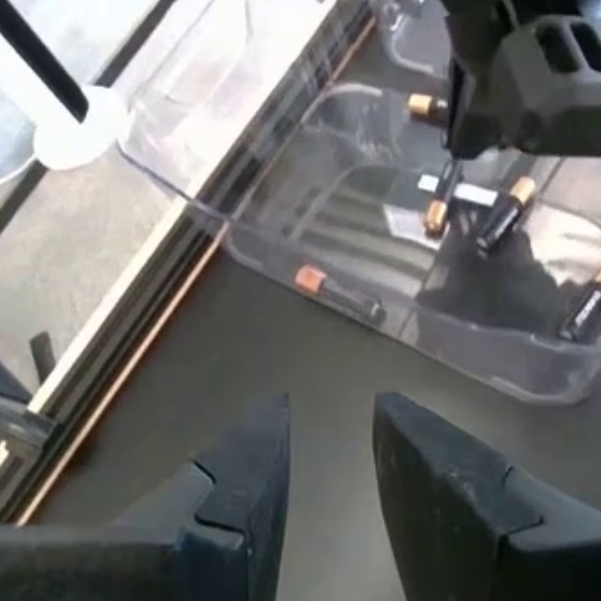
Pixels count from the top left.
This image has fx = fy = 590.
Numbering the items starting from the image's left edge, which gets number 1, the dark battery at pixel x=360, y=304 or the black-and-copper battery at pixel x=513, y=203?

the dark battery

Looking at a transparency of this image from its reverse side, is the black-and-copper battery at pixel x=513, y=203 to the left or right?

left

